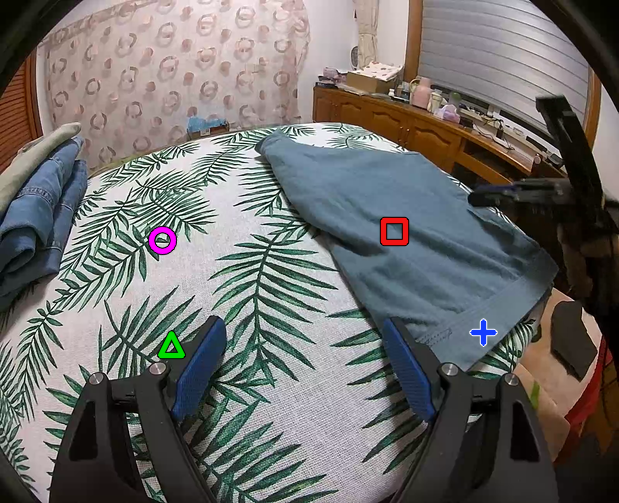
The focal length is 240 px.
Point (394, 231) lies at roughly 0.173 metres from the camera.
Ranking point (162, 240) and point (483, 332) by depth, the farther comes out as point (162, 240).
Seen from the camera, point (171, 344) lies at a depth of 0.109 metres.
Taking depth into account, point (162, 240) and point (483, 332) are 0.234 metres apart.
